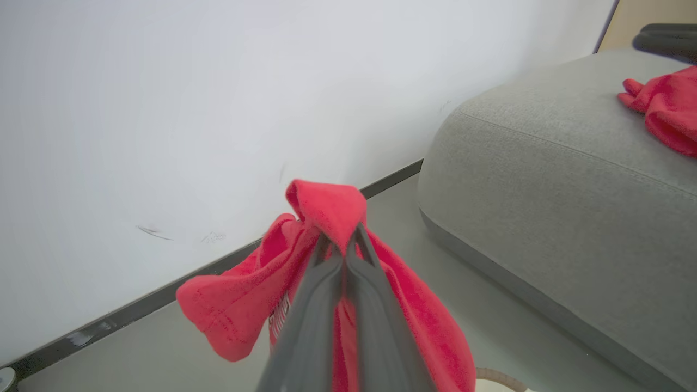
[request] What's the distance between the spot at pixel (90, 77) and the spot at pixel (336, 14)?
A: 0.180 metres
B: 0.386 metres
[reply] B
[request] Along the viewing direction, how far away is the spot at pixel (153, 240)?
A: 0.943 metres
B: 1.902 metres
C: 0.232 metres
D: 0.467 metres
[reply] D
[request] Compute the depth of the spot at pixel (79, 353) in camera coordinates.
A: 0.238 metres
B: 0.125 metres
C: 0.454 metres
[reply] C
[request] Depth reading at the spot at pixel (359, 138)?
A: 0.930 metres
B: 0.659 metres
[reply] B
